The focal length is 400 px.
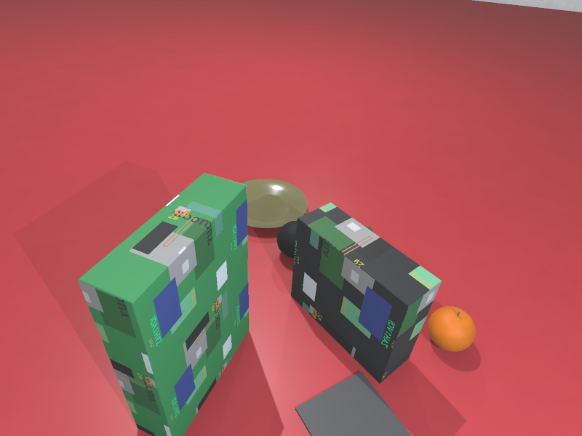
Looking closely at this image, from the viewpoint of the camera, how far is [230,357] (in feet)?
1.817

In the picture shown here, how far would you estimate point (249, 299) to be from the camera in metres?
0.642

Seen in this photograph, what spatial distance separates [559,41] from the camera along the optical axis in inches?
82.44

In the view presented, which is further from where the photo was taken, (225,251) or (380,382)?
(380,382)

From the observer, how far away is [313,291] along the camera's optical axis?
1.924ft

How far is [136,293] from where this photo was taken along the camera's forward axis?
308 mm

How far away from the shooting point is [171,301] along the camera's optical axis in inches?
13.96

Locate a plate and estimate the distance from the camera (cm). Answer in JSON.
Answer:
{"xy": [273, 203], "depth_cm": 84.0}

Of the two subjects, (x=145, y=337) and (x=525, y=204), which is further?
(x=525, y=204)

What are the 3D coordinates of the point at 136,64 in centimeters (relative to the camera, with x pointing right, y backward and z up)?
(-56.8, -146.8, 56.5)

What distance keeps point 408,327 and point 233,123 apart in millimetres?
818

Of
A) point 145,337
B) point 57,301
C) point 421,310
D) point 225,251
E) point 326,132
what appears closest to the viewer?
point 145,337

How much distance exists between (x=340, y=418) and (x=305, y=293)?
0.180 m

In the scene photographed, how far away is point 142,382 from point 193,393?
97 mm

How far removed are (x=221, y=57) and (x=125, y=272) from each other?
4.709ft

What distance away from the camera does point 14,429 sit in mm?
470

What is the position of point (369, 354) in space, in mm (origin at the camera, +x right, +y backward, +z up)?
(105, -532, -182)

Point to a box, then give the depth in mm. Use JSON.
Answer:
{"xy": [360, 289], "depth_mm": 496}

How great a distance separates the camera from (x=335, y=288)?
0.540 meters
